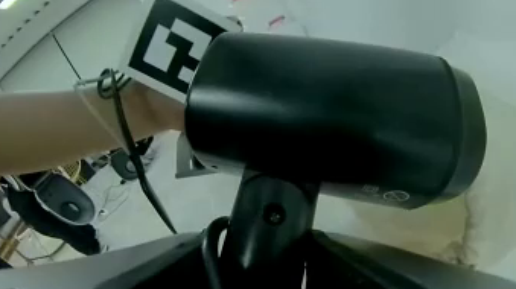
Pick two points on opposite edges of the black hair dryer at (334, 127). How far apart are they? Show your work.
Physical size ≈ 6.4 cm
Edge pixels: (323, 185), (352, 43)
Size in pixels = √((352 − 323)² + (185 − 43)²) = 145 px
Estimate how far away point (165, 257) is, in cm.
7.5
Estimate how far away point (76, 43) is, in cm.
332.9
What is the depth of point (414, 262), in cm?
6.4
